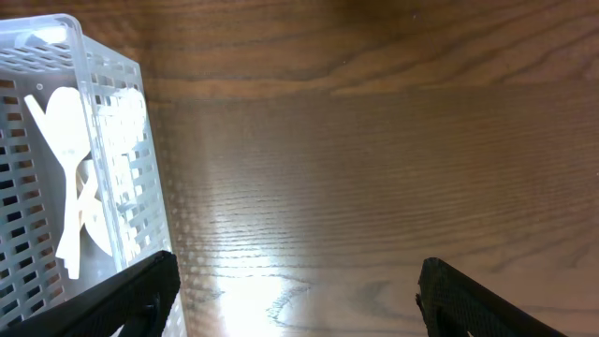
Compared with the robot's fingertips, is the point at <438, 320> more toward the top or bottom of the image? Bottom
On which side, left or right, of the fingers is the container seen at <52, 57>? Left
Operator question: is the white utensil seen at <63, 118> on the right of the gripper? No
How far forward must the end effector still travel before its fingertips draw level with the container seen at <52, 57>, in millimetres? 158 mm
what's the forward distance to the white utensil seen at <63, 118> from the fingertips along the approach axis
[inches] 6.7 in
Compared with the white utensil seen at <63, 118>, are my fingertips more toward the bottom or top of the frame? Bottom
